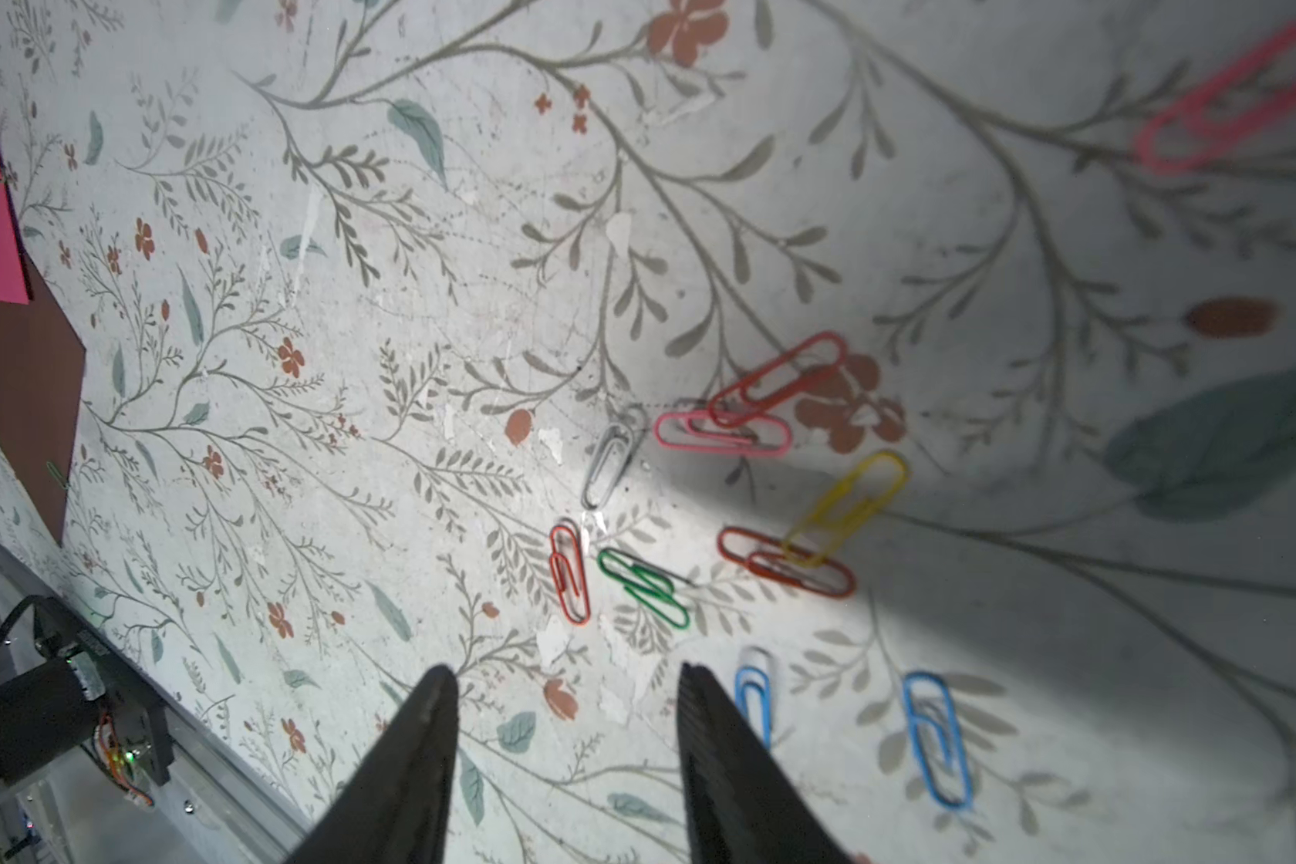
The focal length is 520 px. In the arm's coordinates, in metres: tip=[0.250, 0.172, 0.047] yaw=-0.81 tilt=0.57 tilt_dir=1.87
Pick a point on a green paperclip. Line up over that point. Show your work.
Green paperclip: at (650, 588)
Where the gripper would land: (658, 585)
Error right in the picture ~ -0.001 m
Error up in the picture ~ -0.001 m
Picture right, in the arm's axes = (cos(yaw), sin(yaw)) = (cos(-0.81), sin(-0.81)) = (0.689, -0.724)
Picture up, in the arm's axes = (-sin(yaw), cos(yaw)) = (0.724, 0.689)
Move = error right * picture right + error up * picture up = -0.001 * (0.689, -0.724) + (-0.001) * (0.724, 0.689) = (-0.001, 0.000) m
New position = tip + move = (0.250, 0.172) + (-0.001, 0.000) = (0.249, 0.172) m
Distance to move = sqrt((-0.001)**2 + 0.000**2) = 0.001 m
Lined up already (within 0.02 m)? 0.001 < 0.02, so yes
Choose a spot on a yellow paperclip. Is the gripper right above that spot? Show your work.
Yellow paperclip: at (835, 527)
Where the gripper would land: (658, 585)
Error right in the picture ~ 0.038 m
Error up in the picture ~ 0.024 m
Picture right, in the arm's axes = (cos(yaw), sin(yaw)) = (cos(-0.81), sin(-0.81)) = (0.689, -0.724)
Picture up, in the arm's axes = (-sin(yaw), cos(yaw)) = (0.724, 0.689)
Move = error right * picture right + error up * picture up = 0.038 * (0.689, -0.724) + 0.024 * (0.724, 0.689) = (0.044, -0.011) m
New position = tip + move = (0.250, 0.172) + (0.044, -0.011) = (0.294, 0.161) m
Distance to move = sqrt(0.044**2 + (-0.011)**2) = 0.045 m
Lined up (within 0.02 m)? 0.045 >= 0.02, so no
